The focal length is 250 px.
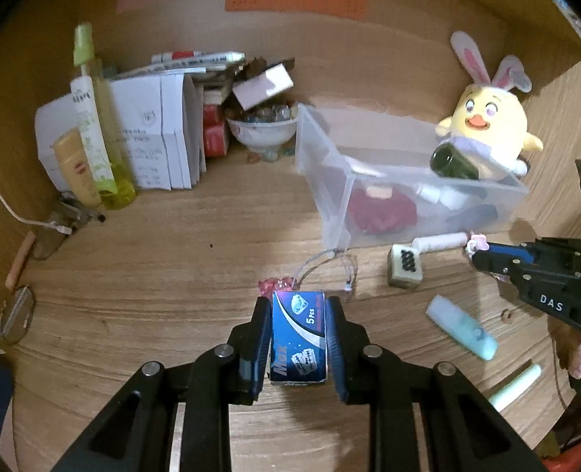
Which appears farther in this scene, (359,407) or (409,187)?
(409,187)

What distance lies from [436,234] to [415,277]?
7.8 cm

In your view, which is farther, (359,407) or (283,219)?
(283,219)

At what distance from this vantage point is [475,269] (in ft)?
0.640

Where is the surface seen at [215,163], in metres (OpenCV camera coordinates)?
(-0.101, -0.098, 0.308)

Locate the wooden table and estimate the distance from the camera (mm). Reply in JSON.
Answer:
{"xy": [139, 288], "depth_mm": 168}

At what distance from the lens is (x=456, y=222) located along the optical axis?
208mm

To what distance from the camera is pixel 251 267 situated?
0.191 meters

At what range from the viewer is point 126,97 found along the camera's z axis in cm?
17.8

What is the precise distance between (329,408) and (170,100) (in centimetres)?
27.5

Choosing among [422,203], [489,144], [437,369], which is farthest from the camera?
[489,144]

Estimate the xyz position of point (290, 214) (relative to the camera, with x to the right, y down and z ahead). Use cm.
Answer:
(0.0, -2.1, 23.8)

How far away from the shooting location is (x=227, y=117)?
0.283m

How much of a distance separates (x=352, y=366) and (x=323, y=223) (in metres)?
0.158

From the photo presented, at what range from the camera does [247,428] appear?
0.107 meters

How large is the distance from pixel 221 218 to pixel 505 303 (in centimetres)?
29.6

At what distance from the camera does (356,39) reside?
28.2cm

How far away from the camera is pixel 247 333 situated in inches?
3.36
